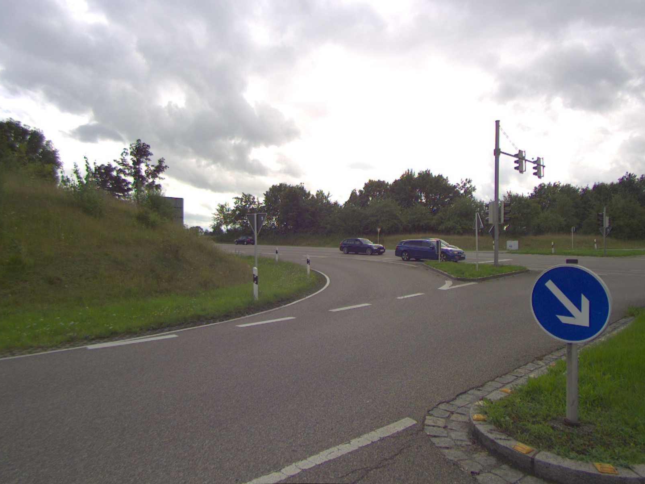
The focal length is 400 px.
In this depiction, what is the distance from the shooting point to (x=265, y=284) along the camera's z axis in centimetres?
1507

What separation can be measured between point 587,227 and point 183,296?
65.0 meters

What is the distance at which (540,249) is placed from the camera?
3542 mm

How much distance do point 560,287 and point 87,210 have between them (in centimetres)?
1708

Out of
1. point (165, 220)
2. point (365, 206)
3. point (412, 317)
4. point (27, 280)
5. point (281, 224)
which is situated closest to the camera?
point (412, 317)

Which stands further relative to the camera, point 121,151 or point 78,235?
point 121,151

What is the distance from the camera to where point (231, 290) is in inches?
549

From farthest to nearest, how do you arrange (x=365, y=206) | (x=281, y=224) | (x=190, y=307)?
(x=281, y=224)
(x=365, y=206)
(x=190, y=307)

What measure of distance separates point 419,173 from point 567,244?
2946 inches

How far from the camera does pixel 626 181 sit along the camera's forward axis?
70495 millimetres

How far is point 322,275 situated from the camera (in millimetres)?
18729

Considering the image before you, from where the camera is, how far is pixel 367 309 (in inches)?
392

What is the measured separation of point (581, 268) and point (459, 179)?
3107 inches

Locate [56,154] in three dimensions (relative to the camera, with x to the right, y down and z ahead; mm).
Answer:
(-27438, -8677, 40071)

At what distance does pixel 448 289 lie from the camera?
13344mm

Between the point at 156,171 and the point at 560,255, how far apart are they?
32.7 meters

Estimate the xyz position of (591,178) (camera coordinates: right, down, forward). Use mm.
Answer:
(49402, -11112, 74793)

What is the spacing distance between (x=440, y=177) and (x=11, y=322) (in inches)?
3094

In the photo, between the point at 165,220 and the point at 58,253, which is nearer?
the point at 58,253

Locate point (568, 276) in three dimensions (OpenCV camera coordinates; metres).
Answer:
(1.97, 0.27, 3.25)

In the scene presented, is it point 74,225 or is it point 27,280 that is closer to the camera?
point 27,280

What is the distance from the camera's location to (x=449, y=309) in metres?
9.72

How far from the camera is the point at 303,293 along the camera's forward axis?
13.2 m
